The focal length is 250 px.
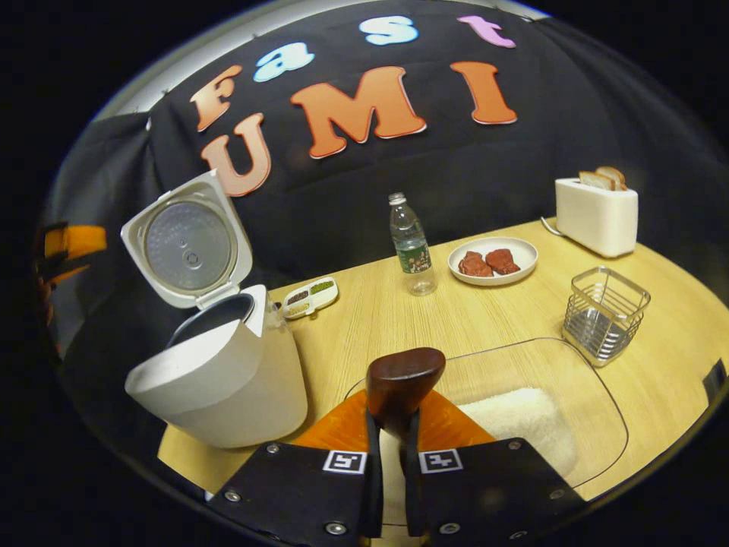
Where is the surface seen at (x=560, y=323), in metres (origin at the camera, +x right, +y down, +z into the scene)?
(0.289, 0.084, 0.268)

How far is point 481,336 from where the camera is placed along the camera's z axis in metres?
0.321

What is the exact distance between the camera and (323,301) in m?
0.583

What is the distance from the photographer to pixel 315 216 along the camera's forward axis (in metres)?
0.777

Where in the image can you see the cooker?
(222, 372)

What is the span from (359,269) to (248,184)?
0.525 metres

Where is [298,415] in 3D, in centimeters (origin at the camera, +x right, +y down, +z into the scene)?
(-8.5, 19.0, 23.6)

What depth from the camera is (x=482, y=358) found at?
0.282m

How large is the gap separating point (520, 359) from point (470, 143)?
691 millimetres

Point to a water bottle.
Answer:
(411, 247)

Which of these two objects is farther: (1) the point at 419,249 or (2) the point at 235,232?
(1) the point at 419,249

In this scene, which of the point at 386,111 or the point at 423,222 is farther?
the point at 423,222

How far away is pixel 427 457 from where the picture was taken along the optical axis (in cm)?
5.9

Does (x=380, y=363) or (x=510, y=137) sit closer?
(x=380, y=363)

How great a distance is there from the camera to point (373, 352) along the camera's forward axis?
1.239 feet

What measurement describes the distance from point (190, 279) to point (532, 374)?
1.957ft

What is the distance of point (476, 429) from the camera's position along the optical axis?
0.254 feet

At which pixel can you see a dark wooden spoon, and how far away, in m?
(404, 378), 0.078 m

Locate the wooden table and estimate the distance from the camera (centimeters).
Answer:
[480, 311], 37.1 centimeters

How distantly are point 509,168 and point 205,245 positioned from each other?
0.854m

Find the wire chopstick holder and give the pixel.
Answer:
(604, 314)

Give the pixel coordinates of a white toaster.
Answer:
(596, 215)

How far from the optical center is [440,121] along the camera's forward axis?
57.2 cm
